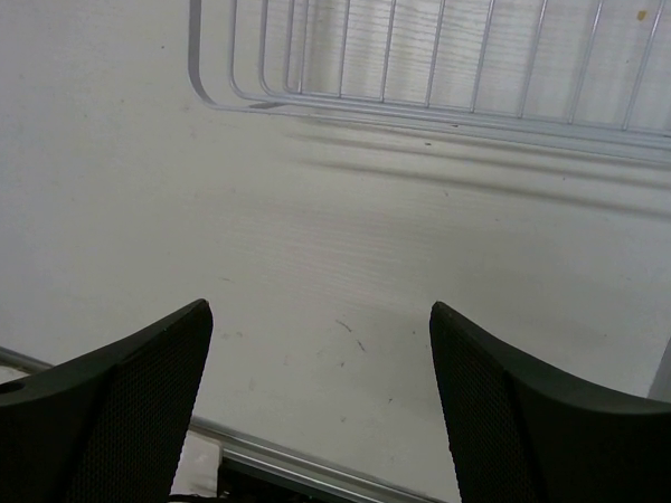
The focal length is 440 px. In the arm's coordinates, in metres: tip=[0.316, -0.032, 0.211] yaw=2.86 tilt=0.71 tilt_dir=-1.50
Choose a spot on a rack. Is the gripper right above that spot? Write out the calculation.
Rack: at (580, 70)
Spot straight below the gripper: (408, 228)
Offset right in the image ≈ 0.107 m
Offset up in the image ≈ 0.107 m
Image right, in the arm's axes = (cos(yaw), sin(yaw)) = (cos(2.86), sin(2.86)) = (-0.961, 0.278)
Image up, in the arm's axes = (-sin(yaw), cos(yaw)) = (-0.278, -0.961)
Move = offset right * image right + offset up * image up = 0.107 * (-0.961, 0.278) + 0.107 * (-0.278, -0.961) = (-0.133, -0.073) m
Target = tip + move = (0.316, -0.032) + (-0.133, -0.073) = (0.183, -0.105) m
Distance to move = sqrt((-0.133)^2 + (-0.073)^2) = 0.152 m
Lined up (within 0.02 m)? 0.152 >= 0.02, so no
